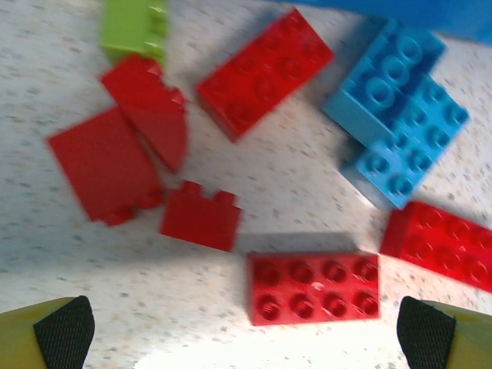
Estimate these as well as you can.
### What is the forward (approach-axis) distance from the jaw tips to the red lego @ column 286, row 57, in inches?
Roughly 3.9 inches.

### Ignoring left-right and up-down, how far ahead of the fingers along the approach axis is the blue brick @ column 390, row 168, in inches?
Roughly 3.1 inches.

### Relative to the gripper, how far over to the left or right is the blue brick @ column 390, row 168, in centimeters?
Right by 7.0 centimeters.

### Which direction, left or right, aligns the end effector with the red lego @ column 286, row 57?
Right.

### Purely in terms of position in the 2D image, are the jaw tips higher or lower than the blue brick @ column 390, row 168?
Lower.

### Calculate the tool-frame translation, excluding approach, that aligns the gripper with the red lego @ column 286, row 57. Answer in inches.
Right by 0.7 inches, then up by 2.5 inches.

